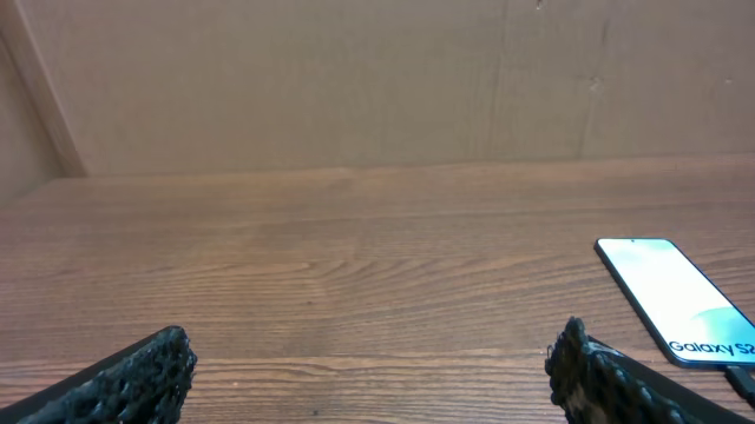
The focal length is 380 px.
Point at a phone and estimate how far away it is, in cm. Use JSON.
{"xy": [701, 330], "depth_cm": 29.5}
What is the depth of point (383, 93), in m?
0.573
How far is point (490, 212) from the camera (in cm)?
48.1
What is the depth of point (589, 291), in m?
0.349
